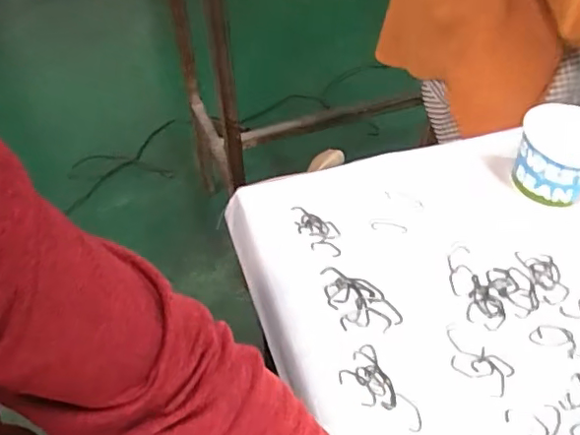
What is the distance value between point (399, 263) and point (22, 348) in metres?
0.38

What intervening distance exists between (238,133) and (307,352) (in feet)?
2.25

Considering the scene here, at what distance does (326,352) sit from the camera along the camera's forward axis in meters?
0.47

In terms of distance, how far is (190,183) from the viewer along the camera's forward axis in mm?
1724

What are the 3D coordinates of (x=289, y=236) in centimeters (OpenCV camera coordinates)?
(0.0, 1.9, 56.8)

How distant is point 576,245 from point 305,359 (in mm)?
299

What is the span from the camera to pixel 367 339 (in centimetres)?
48.6

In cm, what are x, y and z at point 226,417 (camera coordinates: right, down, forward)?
(-3.3, 10.8, 30.7)

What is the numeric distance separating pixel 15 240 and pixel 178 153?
5.319 ft

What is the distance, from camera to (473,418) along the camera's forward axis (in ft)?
1.44

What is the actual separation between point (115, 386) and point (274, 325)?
234 millimetres

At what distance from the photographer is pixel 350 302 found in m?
0.51

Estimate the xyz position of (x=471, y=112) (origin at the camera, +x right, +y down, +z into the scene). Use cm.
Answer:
(27.4, -15.7, 83.2)

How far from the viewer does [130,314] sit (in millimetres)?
272

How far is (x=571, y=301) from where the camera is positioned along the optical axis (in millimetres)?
509

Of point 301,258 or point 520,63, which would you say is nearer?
point 301,258

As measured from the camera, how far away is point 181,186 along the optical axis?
5.729ft

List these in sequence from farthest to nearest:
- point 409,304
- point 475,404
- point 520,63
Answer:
point 520,63 → point 409,304 → point 475,404

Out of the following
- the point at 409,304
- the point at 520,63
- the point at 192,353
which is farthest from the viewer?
the point at 520,63

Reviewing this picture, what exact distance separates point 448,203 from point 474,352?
181mm

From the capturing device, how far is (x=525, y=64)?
29.64 inches

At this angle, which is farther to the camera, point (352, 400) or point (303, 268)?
point (303, 268)
